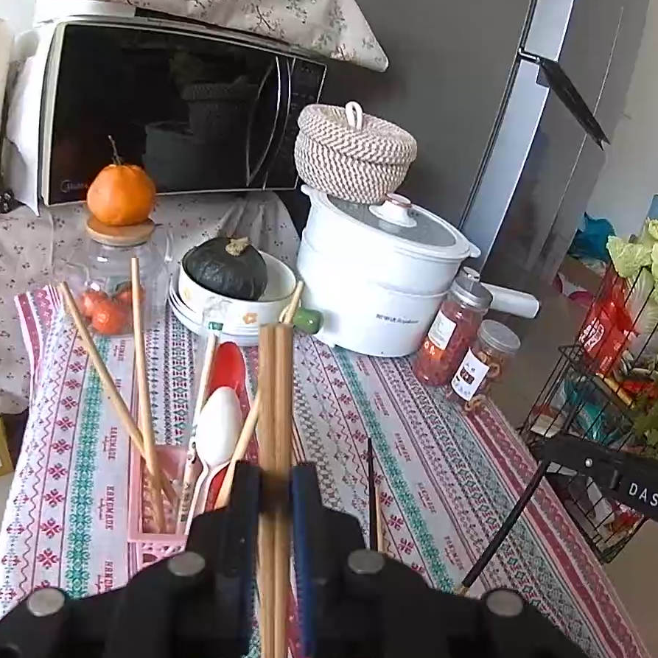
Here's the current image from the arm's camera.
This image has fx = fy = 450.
Would you advise leaving a smaller empty area for the dark green squash than for the white cooking pot near x=376, y=269 on a desk? Yes.
Would it be wrong to call the dark green squash the larger one compared with the white cooking pot near x=376, y=269? Yes.
A person stands in front of the camera, facing it. Which of their hands, left or right, is farther from the white bowl near x=213, y=309? Left.
